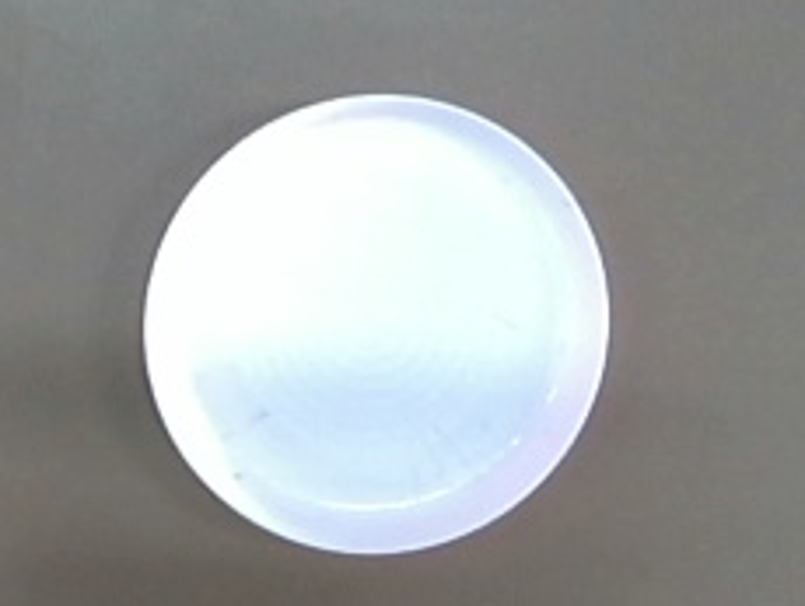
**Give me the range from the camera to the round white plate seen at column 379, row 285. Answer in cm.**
Close to 54.5 cm.

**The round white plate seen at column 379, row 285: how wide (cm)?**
roughly 18.5 cm

